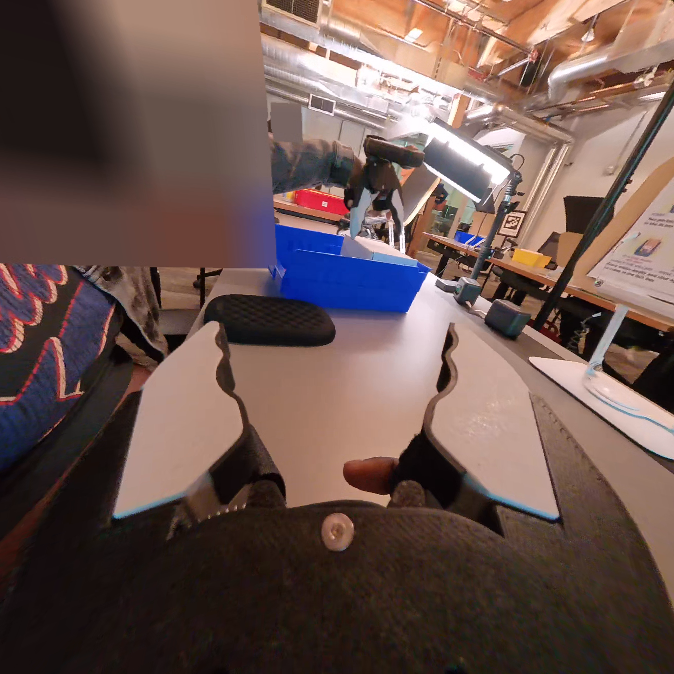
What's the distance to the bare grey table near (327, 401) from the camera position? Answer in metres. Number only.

0.304

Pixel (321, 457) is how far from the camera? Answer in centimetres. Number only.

24.0

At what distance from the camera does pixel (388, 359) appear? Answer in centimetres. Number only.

41.5

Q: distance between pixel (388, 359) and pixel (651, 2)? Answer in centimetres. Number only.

497.2

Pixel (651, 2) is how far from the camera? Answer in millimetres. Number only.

2730

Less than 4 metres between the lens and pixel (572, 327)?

yep

